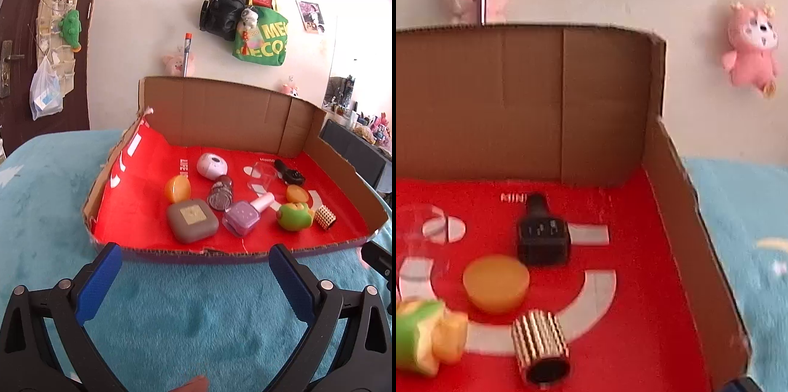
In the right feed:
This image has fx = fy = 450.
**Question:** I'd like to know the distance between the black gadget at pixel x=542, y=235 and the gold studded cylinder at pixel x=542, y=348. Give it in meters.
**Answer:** Around 0.104 meters.

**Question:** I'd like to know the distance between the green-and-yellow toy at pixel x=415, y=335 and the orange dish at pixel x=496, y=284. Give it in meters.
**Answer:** Around 0.069 meters.

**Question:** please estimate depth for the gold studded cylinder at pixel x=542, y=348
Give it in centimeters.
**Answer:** 20.0 centimeters from the camera.

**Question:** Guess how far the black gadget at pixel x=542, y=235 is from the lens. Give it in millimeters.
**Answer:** Around 289 millimeters.

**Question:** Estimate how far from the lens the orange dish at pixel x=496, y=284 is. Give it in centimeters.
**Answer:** It's roughly 25.0 centimeters from the lens.

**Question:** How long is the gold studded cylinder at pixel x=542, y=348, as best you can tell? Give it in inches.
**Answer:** I'd guess 1.5 inches.

